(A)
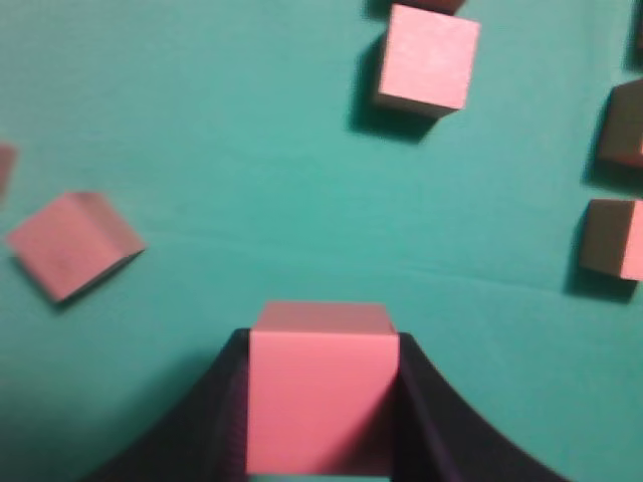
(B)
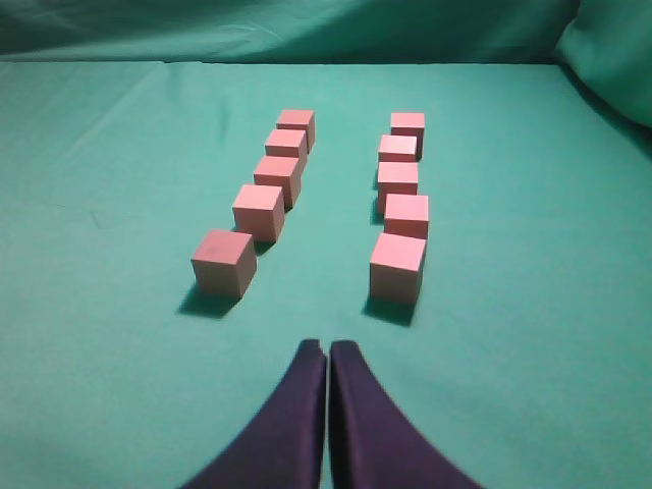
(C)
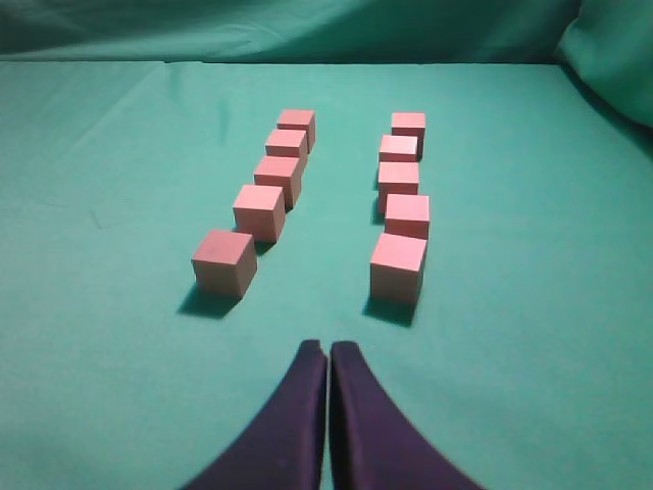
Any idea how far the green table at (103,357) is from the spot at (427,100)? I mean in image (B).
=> 42.3cm.
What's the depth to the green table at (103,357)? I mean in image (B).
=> 28.4cm.
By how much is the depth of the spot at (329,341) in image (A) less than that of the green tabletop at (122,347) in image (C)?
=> 19.0cm.
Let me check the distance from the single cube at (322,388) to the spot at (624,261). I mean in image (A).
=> 14.3cm.
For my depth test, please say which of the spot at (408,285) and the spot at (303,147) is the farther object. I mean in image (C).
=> The spot at (303,147).
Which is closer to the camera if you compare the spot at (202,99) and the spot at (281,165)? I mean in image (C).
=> The spot at (281,165).
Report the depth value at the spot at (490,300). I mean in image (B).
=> 30.7cm.
